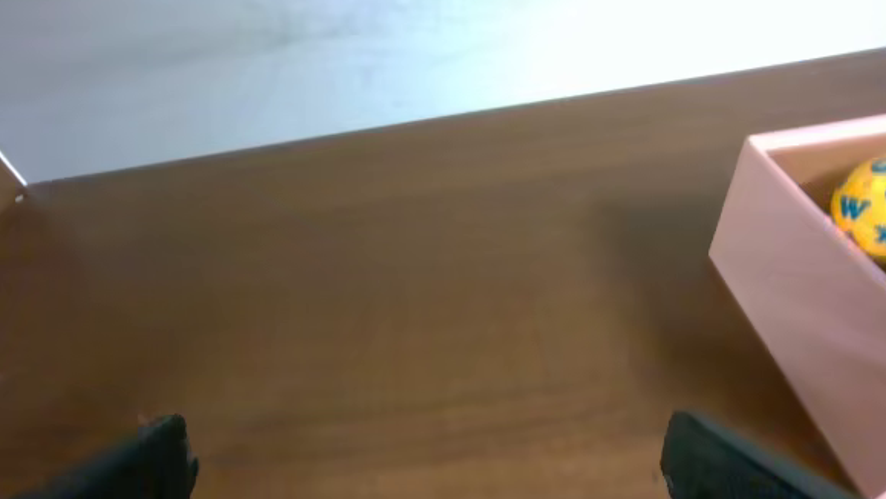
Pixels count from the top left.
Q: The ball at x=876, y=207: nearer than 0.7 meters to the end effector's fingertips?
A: yes
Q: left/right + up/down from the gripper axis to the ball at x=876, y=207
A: right: 0.259 meters, down: 0.025 meters
